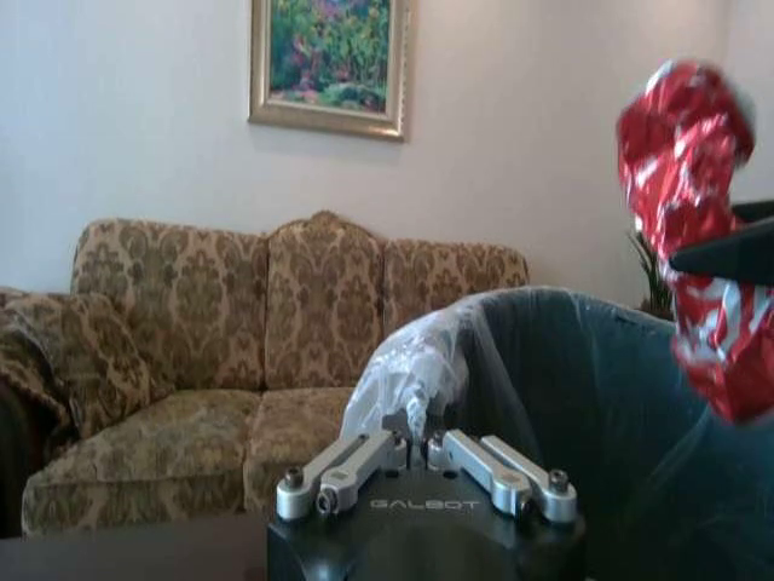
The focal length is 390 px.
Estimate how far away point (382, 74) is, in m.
2.112
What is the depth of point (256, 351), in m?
1.702
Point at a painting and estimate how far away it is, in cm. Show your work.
Location: (329, 57)
Edge pixels: (252, 65), (406, 70)
Size in pixels = sqrt((406 - 252)**2 + (70 - 65)**2) = 154 px
Real size ~ 79.2 cm
Distance from the camera = focal length * real size / size in pixels = 390 * 79.2 / 154 = 200.6 cm
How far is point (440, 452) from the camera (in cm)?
18.5
